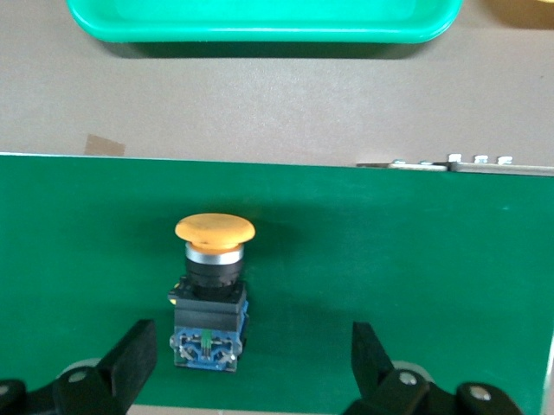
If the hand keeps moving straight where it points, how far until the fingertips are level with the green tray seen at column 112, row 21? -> 3.1 inches
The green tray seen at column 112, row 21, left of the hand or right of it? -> left
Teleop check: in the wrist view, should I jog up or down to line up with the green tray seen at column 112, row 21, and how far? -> up by 7.0 inches
